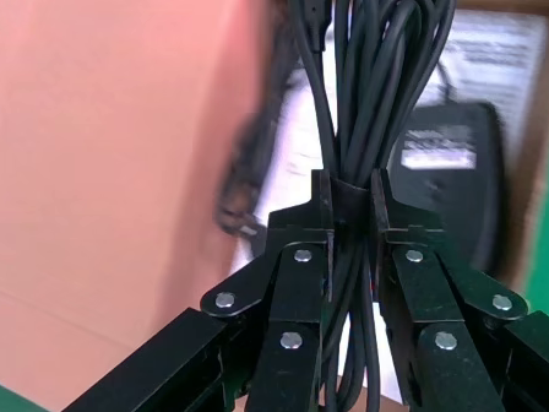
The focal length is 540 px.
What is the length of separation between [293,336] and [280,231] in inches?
1.67

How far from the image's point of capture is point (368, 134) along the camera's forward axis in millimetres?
151

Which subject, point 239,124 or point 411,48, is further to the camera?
point 239,124

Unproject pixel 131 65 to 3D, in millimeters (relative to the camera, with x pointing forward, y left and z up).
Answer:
(343, 90, 90)

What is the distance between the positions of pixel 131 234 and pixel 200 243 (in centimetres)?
4.3

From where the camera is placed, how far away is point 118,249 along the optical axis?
13.21 inches

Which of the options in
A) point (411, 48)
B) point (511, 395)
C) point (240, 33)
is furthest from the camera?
point (240, 33)

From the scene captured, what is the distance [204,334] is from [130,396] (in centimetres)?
1.8

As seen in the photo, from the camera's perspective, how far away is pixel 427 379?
8.6 cm

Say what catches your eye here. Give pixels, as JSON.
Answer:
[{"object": "data cable", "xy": [376, 37]}]

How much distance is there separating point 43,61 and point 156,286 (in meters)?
0.19

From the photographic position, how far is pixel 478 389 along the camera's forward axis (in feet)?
0.27

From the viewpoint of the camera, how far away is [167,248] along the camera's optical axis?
0.31 metres

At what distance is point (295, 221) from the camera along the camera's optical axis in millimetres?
140

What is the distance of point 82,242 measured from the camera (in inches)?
13.90

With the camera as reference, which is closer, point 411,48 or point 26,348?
point 411,48

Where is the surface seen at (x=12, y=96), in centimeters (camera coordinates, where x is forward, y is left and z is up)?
(40.8, 19.3, 8.2)

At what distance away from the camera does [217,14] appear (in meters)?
0.31
